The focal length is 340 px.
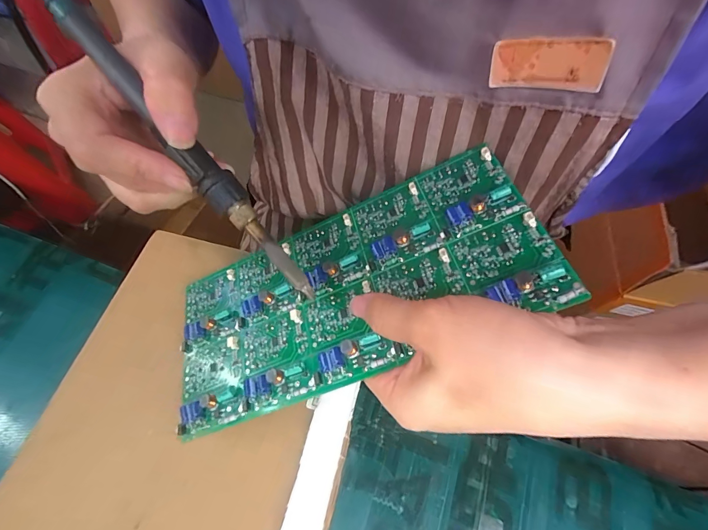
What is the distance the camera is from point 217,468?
8.36 inches

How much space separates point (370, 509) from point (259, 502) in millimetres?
67

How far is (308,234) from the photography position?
23.3 centimetres

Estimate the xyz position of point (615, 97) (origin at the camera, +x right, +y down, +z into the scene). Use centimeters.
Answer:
(12.1, -7.8, 15.9)

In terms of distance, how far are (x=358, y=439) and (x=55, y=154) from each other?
136.5 cm

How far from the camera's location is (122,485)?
20.9 cm

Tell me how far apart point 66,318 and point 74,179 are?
1156 mm

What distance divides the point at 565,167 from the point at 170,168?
208 mm

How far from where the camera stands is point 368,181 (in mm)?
255

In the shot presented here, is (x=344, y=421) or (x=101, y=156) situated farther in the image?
(x=344, y=421)

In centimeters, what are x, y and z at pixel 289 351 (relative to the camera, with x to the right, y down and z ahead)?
(-3.7, 5.0, 19.8)

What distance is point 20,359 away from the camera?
0.774ft

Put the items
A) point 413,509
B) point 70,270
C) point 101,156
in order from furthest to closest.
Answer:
point 70,270
point 413,509
point 101,156

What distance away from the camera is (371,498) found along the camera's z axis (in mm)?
206

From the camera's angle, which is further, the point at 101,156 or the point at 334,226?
the point at 334,226

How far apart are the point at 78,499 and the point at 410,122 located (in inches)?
11.78

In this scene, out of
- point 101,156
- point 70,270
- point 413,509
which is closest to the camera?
point 101,156

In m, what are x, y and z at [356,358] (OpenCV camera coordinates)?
(0.001, 0.049, 0.180)

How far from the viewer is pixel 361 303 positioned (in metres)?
0.187

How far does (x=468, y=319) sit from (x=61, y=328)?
281mm

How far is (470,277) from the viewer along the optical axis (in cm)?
17.5

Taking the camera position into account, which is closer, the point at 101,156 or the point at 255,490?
the point at 101,156

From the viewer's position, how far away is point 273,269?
0.231m
